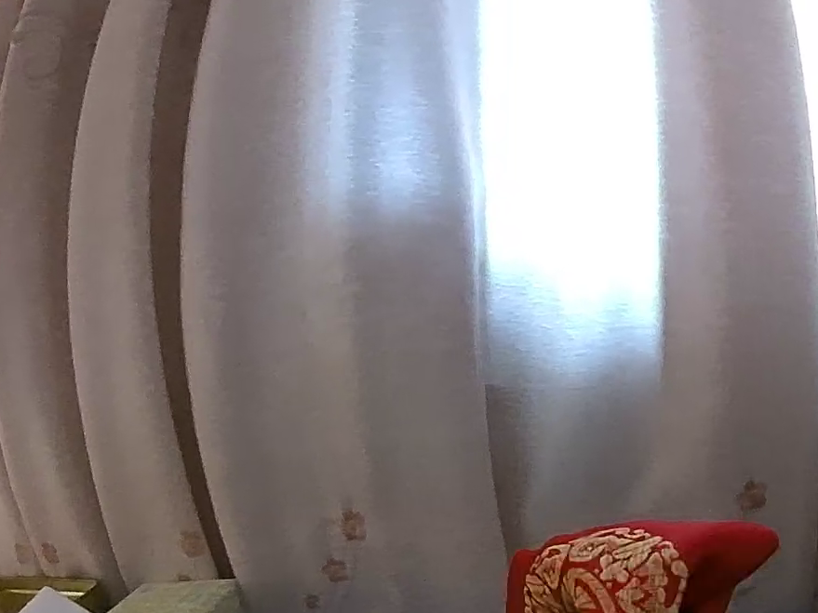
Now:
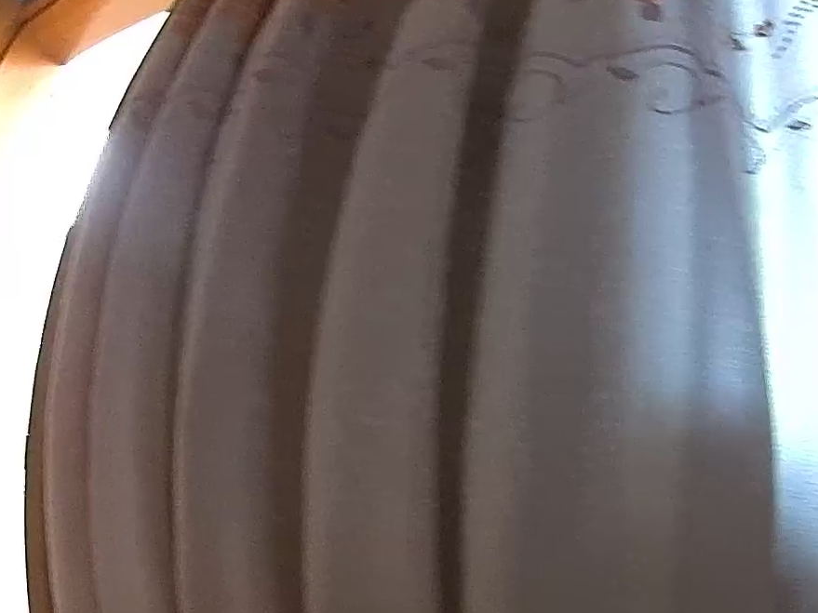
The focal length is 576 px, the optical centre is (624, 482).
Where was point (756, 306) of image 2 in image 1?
[441, 88]
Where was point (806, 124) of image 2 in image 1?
out of view
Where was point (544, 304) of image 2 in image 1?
[225, 149]
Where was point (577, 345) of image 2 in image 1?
[252, 180]
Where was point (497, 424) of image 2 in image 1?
[195, 277]
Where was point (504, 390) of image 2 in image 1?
[198, 242]
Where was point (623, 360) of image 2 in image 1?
[291, 182]
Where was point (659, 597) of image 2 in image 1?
[356, 425]
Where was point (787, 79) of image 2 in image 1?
out of view
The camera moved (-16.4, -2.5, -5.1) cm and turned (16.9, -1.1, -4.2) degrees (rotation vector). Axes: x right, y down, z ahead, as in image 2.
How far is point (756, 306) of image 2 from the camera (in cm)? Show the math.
In image 1: (441, 88)
Lens distortion: too large to triangulate
Estimated depth ≈ 34.7 cm
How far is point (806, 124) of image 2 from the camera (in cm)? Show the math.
In image 1: out of view, so can't triangulate
Estimated depth ≈ 36.8 cm
